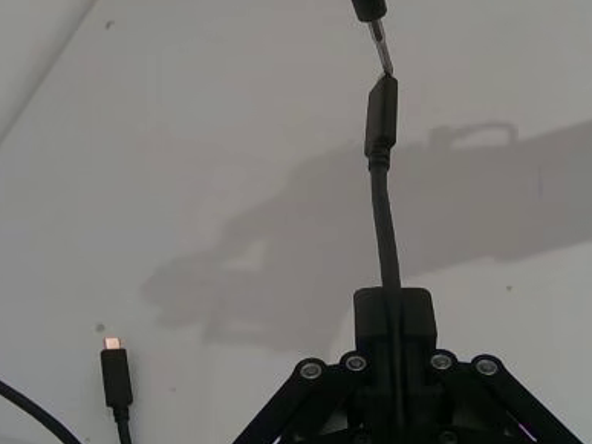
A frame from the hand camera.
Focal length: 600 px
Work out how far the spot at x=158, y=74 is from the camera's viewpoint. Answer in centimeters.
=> 42.5 centimetres
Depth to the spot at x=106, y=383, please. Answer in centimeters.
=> 27.8 centimetres
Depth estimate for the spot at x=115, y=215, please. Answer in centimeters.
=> 35.5 centimetres
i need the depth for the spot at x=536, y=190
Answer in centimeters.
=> 29.0 centimetres
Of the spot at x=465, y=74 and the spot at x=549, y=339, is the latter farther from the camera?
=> no
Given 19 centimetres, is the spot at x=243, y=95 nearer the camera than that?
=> no
